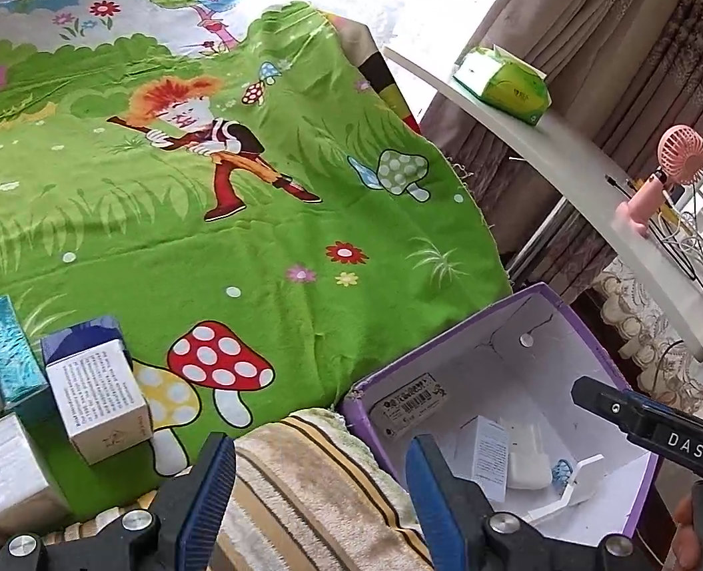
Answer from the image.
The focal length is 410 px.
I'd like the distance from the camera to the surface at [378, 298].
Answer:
31.4cm
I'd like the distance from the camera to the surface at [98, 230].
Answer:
26.5cm
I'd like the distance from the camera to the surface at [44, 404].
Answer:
15.8cm
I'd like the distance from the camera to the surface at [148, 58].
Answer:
42.8cm
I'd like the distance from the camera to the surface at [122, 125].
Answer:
36.9cm
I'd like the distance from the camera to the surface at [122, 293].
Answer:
23.8cm
